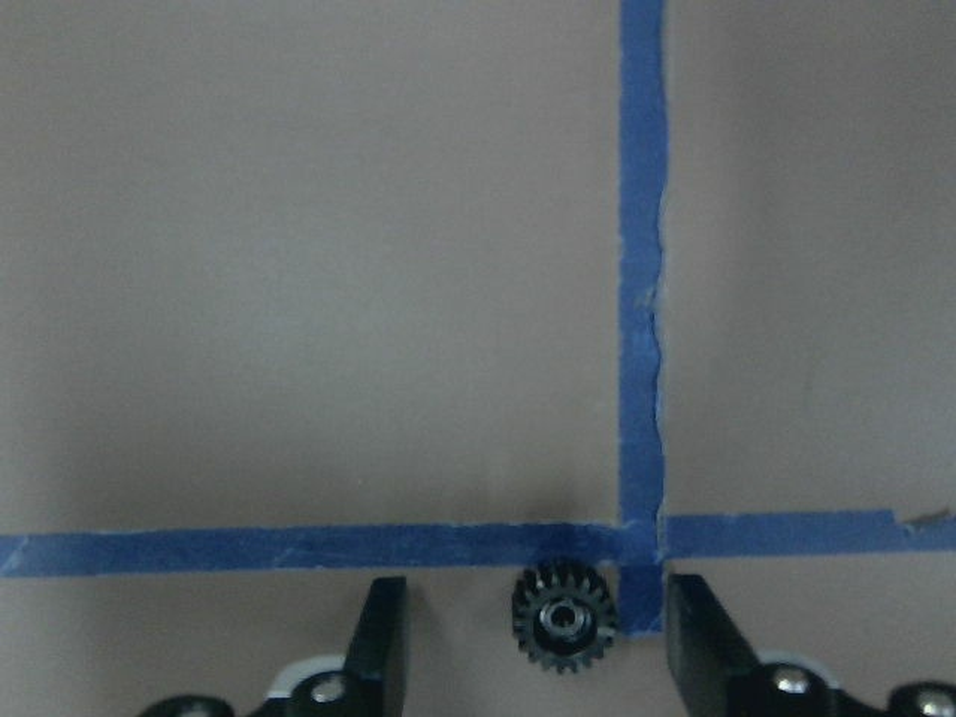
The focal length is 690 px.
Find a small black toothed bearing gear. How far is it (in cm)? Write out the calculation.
Location: (562, 605)
Edge pixels: (564, 560), (564, 668)
Apparent size = 668 - 560 = 108 px
Physical size ~ 2.2 cm
Depth = focal length * physical size / apparent size = 690 * 2.2 / 108 = 14.1 cm
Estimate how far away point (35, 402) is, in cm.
15.0
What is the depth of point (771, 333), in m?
0.146
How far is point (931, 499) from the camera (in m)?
0.150
